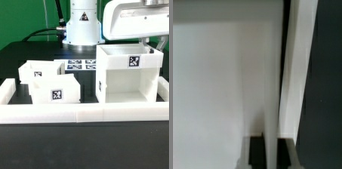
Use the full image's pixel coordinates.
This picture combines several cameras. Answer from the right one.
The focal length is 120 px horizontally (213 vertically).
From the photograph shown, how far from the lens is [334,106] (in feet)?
0.65

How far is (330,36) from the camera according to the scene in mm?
170

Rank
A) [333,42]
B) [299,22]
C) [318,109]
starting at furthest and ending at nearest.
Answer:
[318,109] → [333,42] → [299,22]

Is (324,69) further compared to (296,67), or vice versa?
(324,69)

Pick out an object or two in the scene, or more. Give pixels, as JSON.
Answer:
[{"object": "housing", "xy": [269, 90]}]

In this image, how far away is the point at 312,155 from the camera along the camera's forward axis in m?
0.22

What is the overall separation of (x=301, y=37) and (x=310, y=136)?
0.377 ft

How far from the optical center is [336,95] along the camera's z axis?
0.633 ft

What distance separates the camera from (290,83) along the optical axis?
159 millimetres

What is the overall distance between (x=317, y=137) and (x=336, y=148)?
0.04m

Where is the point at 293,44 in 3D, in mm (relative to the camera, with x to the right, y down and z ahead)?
(43, -27, 149)

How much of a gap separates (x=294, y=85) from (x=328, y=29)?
6.8 cm

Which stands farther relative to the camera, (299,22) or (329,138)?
(329,138)

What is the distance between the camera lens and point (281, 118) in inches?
6.77

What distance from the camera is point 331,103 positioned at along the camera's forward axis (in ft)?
0.64

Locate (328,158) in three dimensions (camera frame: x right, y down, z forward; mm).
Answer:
(131, 80, 225)

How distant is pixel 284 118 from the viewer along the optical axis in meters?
0.17

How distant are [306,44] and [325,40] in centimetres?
4.8
